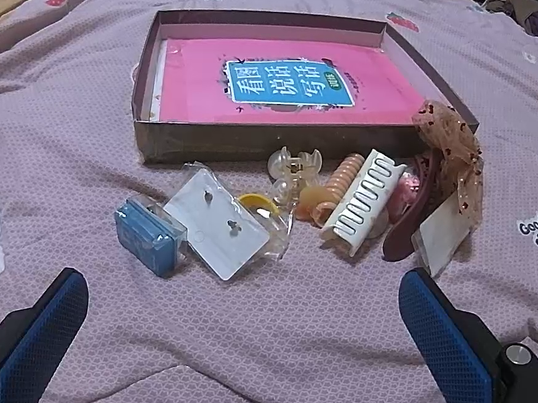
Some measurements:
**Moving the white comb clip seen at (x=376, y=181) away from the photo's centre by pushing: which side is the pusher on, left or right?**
left

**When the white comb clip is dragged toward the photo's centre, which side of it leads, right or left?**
left

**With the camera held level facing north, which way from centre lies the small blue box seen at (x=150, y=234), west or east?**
west

